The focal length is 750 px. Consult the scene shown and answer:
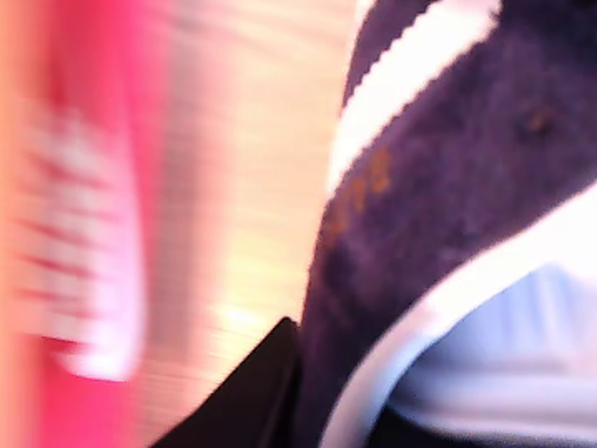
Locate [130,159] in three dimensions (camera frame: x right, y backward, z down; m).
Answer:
(-0.060, -0.270, -0.023)

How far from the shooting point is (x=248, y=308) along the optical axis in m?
0.268

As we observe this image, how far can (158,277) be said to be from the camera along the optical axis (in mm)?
274

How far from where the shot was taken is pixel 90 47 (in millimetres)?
268

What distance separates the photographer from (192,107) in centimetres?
26.4

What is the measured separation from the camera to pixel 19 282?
11.13 inches

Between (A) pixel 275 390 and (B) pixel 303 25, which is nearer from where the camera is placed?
(A) pixel 275 390

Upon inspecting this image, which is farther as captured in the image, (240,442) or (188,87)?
(188,87)

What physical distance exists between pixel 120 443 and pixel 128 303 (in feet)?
0.170

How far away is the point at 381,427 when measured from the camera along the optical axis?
0.306 feet

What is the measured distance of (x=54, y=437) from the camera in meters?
0.286

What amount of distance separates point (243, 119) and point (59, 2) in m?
0.080

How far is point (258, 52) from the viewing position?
257 mm

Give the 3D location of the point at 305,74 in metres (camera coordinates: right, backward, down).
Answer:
(0.002, -0.255, -0.051)

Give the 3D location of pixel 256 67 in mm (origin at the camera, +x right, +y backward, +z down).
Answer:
(-14, -258, -54)

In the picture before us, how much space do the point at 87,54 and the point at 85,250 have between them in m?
0.071

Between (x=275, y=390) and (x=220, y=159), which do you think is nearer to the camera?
(x=275, y=390)

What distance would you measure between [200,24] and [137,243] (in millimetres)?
82

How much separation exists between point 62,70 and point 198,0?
5.6 centimetres

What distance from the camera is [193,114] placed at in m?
0.264
